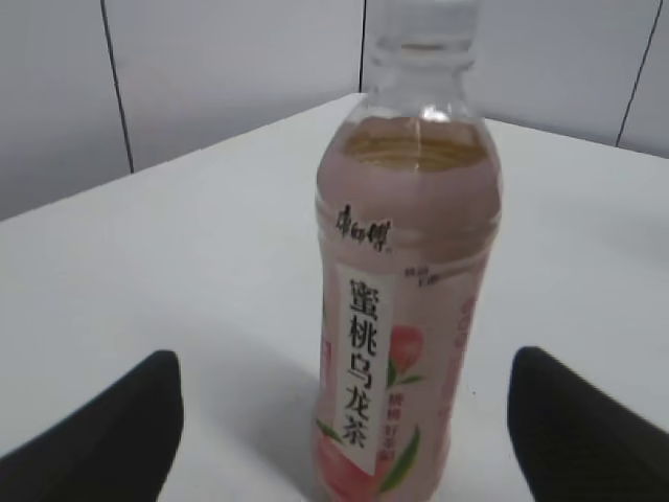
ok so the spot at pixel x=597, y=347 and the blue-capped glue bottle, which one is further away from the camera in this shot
This image doesn't seem to have a blue-capped glue bottle in it.
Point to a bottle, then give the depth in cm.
x=407, y=294, 17 centimeters
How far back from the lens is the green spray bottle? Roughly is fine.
I don't see a green spray bottle.
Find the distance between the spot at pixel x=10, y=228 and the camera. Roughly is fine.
~42 centimeters.
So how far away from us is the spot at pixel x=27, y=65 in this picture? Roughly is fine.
~50 centimeters.
